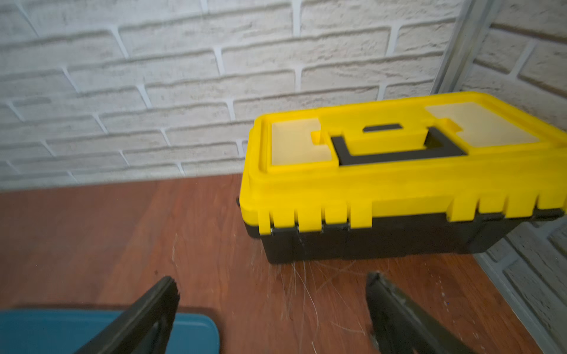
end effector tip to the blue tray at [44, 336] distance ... 41.3 centimetres
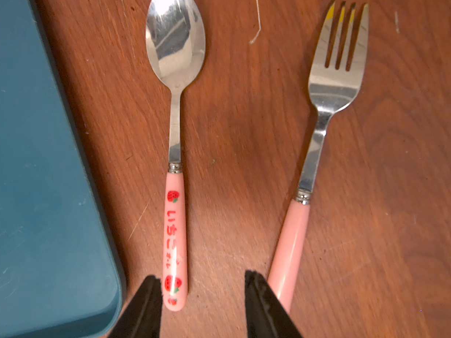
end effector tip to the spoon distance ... 11.6 centimetres
